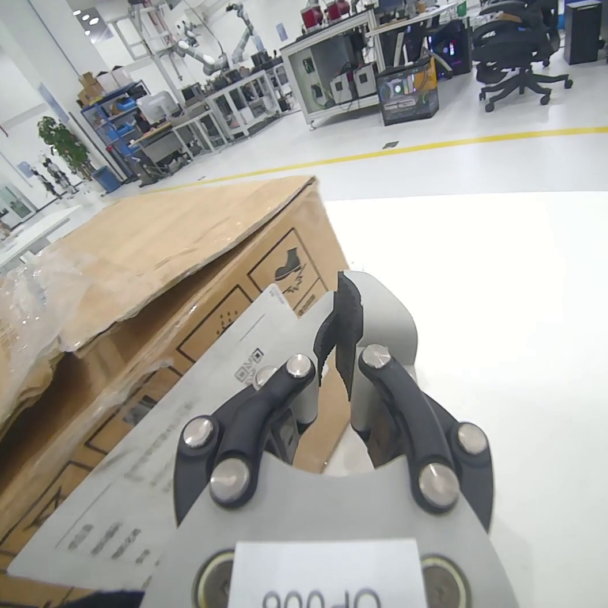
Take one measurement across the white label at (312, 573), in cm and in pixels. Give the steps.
Physical size: about 3.5 cm
Opposite edges: (231, 573), (422, 573)
Apparent size = 422 - 231 = 191 px
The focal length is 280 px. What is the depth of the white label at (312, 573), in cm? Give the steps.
Distance = focal length * physical size / apparent size = 280 * 3.5 / 191 = 5.1 cm
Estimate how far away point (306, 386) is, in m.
0.083
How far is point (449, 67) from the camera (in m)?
2.964
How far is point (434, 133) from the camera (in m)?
2.109
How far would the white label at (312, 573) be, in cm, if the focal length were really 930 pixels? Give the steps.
Distance = focal length * physical size / apparent size = 930 * 3.5 / 191 = 17.0 cm
